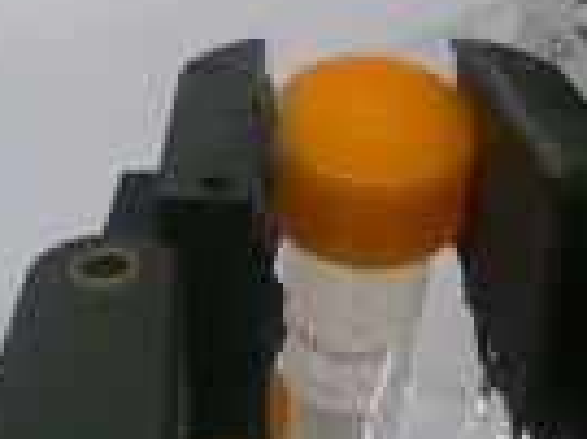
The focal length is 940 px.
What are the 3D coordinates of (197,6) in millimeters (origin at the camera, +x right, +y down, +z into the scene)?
(-37, -83, 357)

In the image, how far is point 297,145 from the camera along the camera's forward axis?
0.09 m

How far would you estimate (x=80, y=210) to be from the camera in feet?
0.92

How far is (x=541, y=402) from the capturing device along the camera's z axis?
8.4 centimetres

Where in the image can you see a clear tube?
[376,167]

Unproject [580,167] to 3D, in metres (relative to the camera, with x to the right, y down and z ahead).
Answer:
(0.024, -0.005, 0.080)

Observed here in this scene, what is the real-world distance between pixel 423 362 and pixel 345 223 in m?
0.17

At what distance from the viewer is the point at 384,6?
36.6 cm

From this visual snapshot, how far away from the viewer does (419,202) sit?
9.0 cm

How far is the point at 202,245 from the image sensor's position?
78 mm

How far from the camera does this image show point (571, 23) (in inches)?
11.16

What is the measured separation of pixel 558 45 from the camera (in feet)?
0.95
